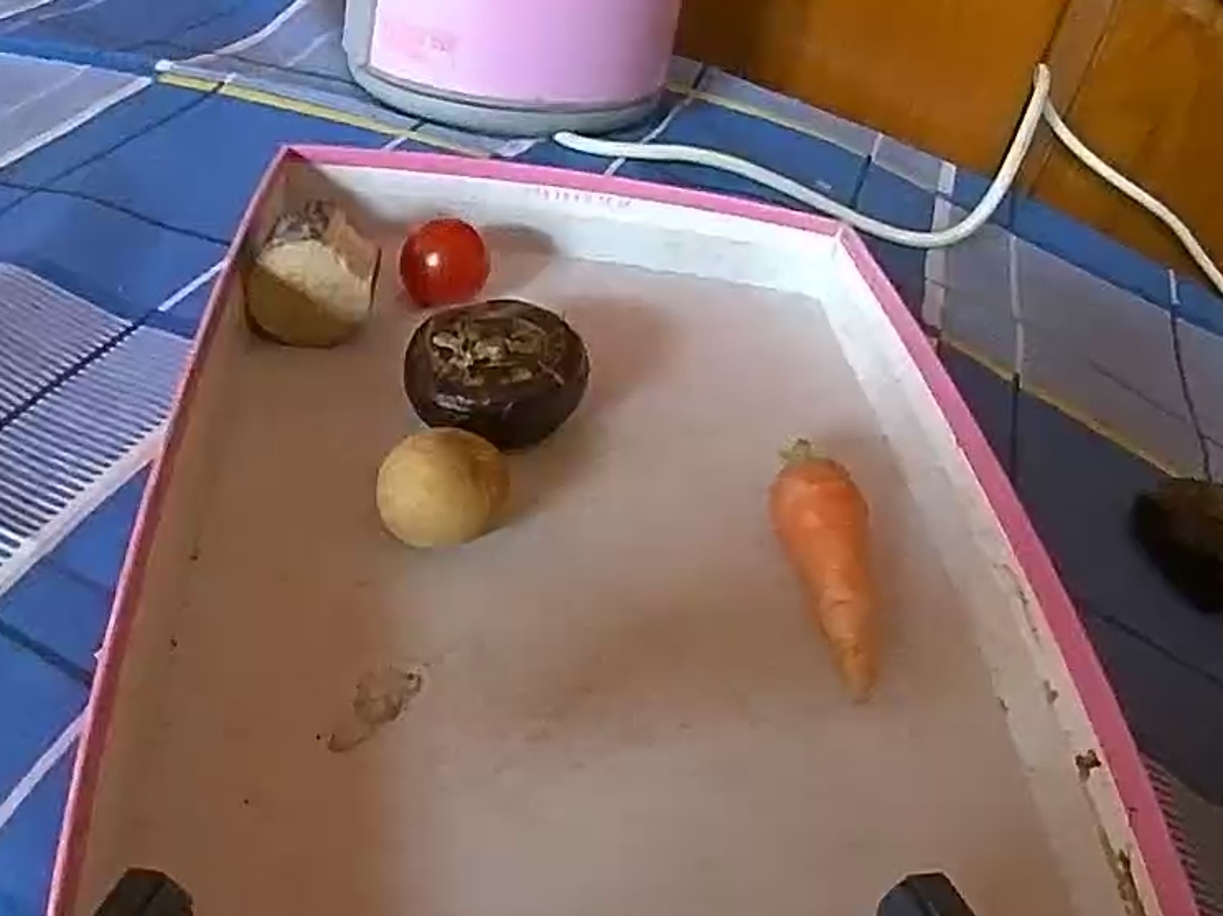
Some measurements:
<question>Sweeping your eyes across this photo in one direction, from which side, right or left, should you start so that the small yellow fruit @ (442, 485) is seen before the carrot?</question>
<answer>left</answer>
<question>In the horizontal range covered by the carrot and the small yellow fruit @ (442, 485), is the small yellow fruit @ (442, 485) at the right or left end?</question>
<answer>left</answer>
